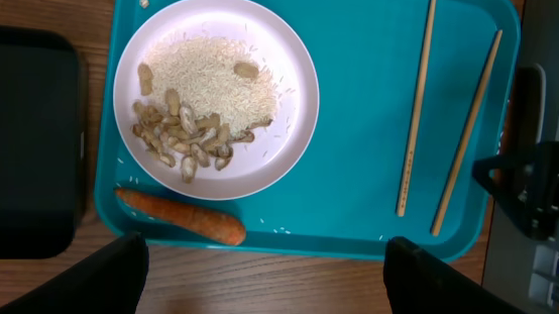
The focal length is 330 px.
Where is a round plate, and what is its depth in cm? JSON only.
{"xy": [213, 15], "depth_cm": 30.0}
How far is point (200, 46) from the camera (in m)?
0.303
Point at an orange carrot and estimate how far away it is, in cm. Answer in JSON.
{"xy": [211, 223], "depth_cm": 30.2}
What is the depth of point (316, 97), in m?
0.315
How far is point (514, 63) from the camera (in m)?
0.355
